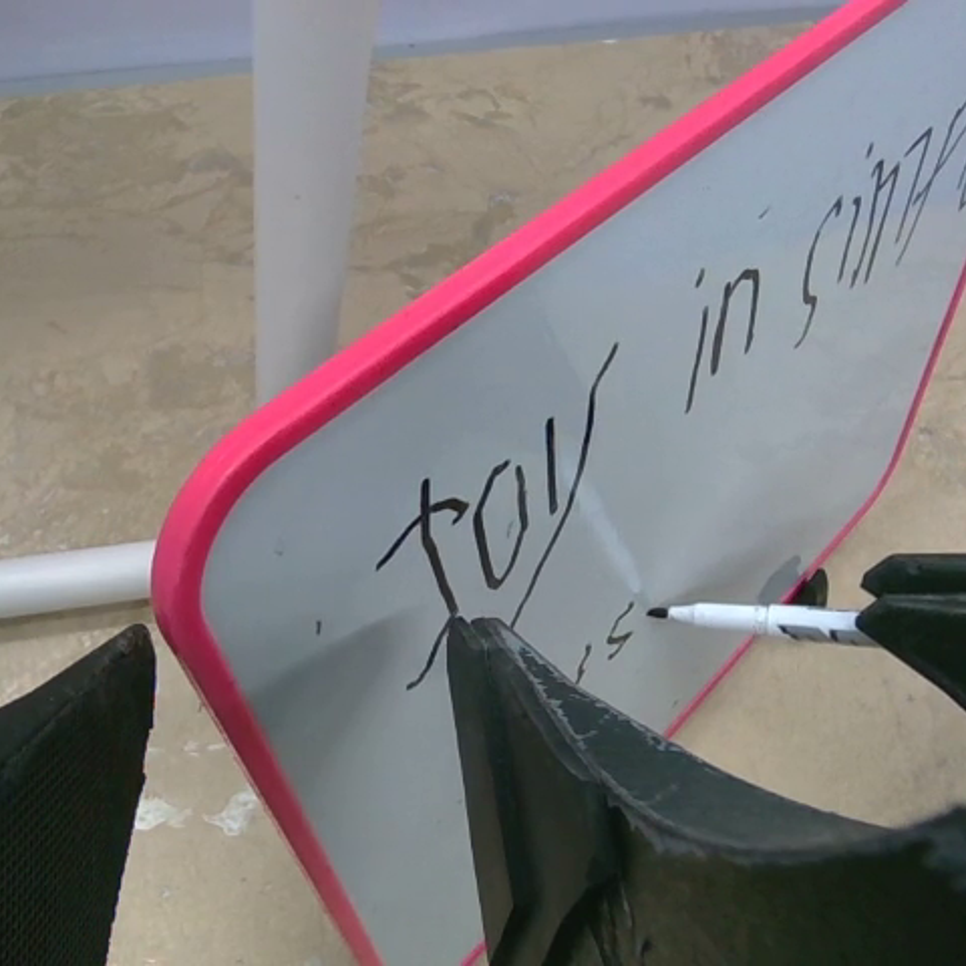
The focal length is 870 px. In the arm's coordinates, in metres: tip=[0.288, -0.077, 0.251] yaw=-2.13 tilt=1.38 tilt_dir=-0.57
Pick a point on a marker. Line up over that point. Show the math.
Marker: pixel (773, 618)
Going straight down, the gripper lands at: (316, 635)
Offset right in the picture ≈ 0.134 m
Offset up in the picture ≈ 0.040 m
Picture right, in the arm's axes = (cos(yaw), sin(yaw)) = (cos(-2.13), sin(-2.13)) = (-0.531, -0.848)
Picture up, in the arm's axes = (-sin(yaw), cos(yaw)) = (0.848, -0.531)
Move = offset right × picture right + offset up × picture up = 0.134 × (-0.531, -0.848) + 0.040 × (0.848, -0.531) = (-0.037, -0.135) m
New position = tip + move = (0.288, -0.077) + (-0.037, -0.135) = (0.251, -0.212) m
Distance to move = √((-0.037)² + (-0.135)²) = 0.140 m
Lined up before the move (within 0.02 m)? 0.140 ≥ 0.02, so no
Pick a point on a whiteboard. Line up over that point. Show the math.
Whiteboard: pixel (596, 443)
Going straight down, the gripper lands at: (316, 635)
Offset right in the picture ≈ 0.061 m
Offset up in the picture ≈ 0.053 m
Picture right, in the arm's axes = (cos(yaw), sin(yaw)) = (cos(-2.13), sin(-2.13)) = (-0.531, -0.848)
Picture up, in the arm's axes = (-sin(yaw), cos(yaw)) = (0.848, -0.531)
Move = offset right × picture right + offset up × picture up = 0.061 × (-0.531, -0.848) + 0.053 × (0.848, -0.531) = (0.013, -0.080) m
New position = tip + move = (0.288, -0.077) + (0.013, -0.080) = (0.301, -0.157) m
Distance to move = √(0.013² + (-0.080)²) = 0.081 m
Lined up before the move (within 0.02 m)? 0.081 ≥ 0.02, so no
